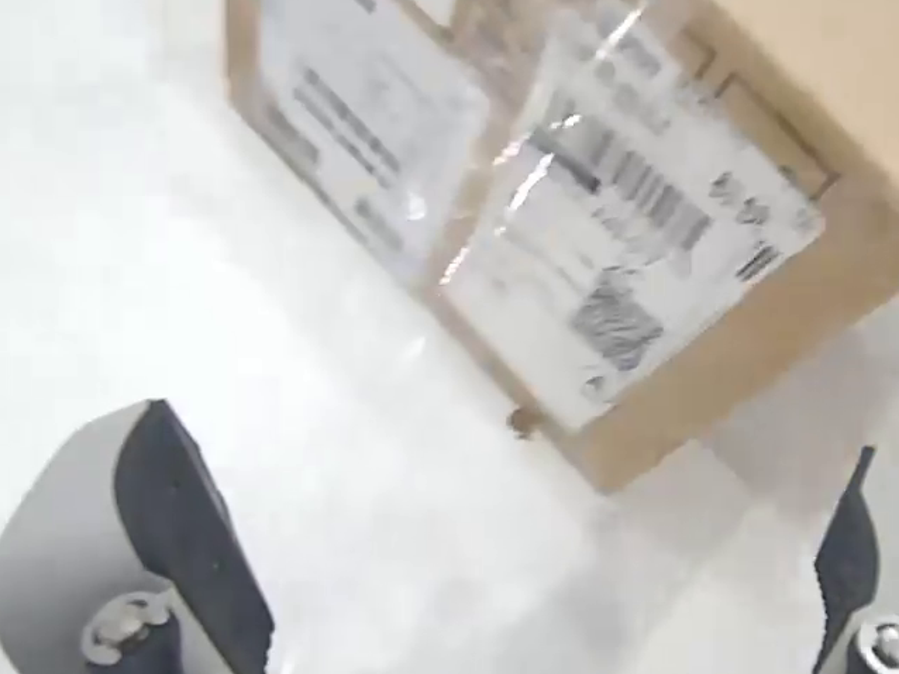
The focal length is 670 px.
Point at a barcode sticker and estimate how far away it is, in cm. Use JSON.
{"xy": [634, 212], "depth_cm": 18.1}
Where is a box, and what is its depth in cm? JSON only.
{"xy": [647, 47], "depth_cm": 15.4}
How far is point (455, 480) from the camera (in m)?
0.250
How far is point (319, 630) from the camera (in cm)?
21.1
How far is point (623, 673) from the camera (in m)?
0.242
